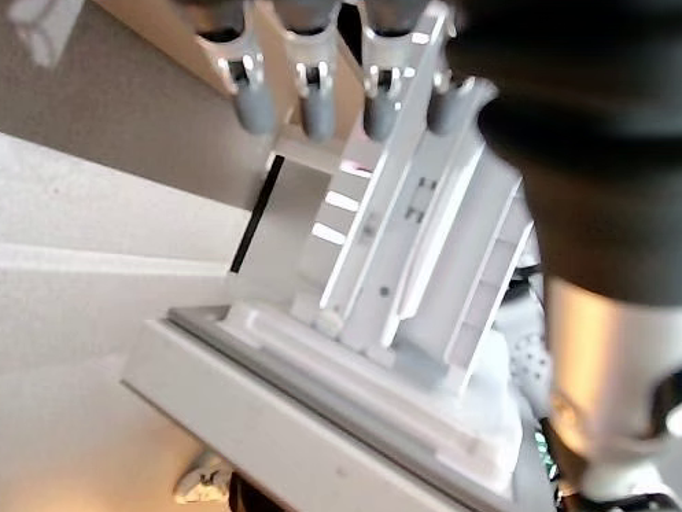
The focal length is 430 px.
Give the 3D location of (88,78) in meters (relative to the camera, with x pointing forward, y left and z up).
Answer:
(0.639, 0.359, 0.252)

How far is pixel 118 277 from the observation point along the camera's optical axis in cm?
79.9

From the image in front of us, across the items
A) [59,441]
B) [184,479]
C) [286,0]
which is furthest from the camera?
[184,479]

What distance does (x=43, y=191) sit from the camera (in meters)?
0.643

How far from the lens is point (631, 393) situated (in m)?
0.086

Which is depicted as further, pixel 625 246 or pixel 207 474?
pixel 207 474

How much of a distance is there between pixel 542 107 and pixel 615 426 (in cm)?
7.6

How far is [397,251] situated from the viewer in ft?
1.056

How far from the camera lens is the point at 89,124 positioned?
662 millimetres

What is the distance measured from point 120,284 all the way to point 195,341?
1.974 ft

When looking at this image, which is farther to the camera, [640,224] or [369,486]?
[369,486]

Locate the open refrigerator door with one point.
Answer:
[367,357]

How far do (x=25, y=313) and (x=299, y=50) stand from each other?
2.415 ft

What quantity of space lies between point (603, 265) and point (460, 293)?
232 millimetres

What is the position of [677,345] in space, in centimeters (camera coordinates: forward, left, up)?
(7.4, -6.0, -1.6)

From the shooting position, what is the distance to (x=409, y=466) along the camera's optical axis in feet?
0.756

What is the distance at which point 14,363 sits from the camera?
699mm

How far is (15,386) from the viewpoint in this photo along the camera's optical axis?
0.714 metres
